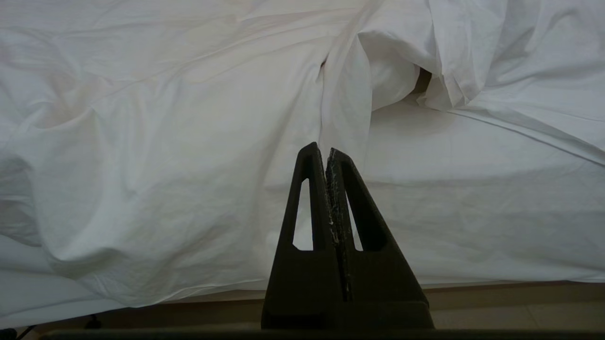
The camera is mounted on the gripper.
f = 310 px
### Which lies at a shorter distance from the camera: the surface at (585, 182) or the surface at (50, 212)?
surface at (50, 212)

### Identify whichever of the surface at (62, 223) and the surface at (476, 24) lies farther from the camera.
surface at (476, 24)

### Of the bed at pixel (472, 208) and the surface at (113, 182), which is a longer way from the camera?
bed at pixel (472, 208)

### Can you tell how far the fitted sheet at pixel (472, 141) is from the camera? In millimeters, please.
308

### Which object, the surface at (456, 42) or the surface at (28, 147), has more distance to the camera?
surface at (456, 42)

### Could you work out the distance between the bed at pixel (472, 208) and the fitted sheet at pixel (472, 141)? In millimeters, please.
69

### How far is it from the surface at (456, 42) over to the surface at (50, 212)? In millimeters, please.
371

